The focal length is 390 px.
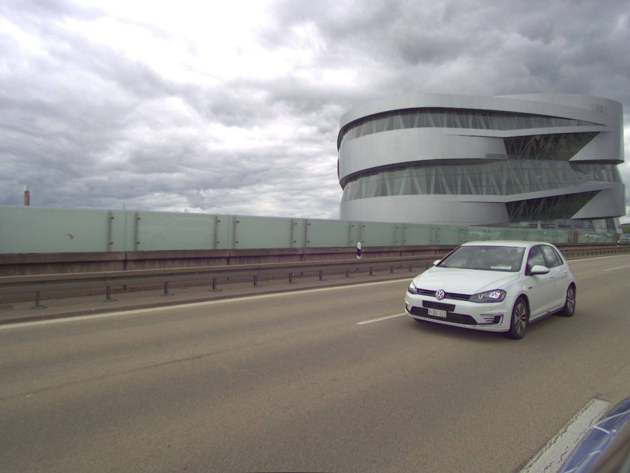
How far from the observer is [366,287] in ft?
37.0

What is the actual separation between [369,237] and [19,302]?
12.0m

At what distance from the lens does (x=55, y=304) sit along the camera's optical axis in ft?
24.7

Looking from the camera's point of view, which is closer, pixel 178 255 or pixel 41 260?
pixel 41 260

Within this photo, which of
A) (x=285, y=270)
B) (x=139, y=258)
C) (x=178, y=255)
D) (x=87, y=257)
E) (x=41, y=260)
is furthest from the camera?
(x=285, y=270)

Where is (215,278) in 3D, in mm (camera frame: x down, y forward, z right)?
(1174, 11353, -2935)

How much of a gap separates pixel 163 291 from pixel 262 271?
271 cm

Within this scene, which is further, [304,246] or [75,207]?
[304,246]

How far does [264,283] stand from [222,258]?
1.46 metres

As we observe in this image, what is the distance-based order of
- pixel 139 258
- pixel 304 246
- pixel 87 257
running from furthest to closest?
1. pixel 304 246
2. pixel 139 258
3. pixel 87 257

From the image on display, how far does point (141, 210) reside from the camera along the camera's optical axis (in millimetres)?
9851

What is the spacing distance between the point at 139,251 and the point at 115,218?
0.98 m

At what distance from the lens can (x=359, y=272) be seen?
15222mm

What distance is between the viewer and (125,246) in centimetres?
959

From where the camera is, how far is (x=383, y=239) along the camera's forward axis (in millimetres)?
16940

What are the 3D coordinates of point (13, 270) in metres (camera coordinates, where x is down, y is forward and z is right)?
(0.71, 8.00, -6.45)

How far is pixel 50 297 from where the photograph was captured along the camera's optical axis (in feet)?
27.6

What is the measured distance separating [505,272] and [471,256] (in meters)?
2.13

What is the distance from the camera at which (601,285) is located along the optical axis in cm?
1245

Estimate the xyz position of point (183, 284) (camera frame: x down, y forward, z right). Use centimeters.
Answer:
(128, 1064, -365)

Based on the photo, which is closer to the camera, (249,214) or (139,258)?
(139,258)

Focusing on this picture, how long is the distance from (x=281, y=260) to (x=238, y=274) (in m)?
1.47

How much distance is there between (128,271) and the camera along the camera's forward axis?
836cm
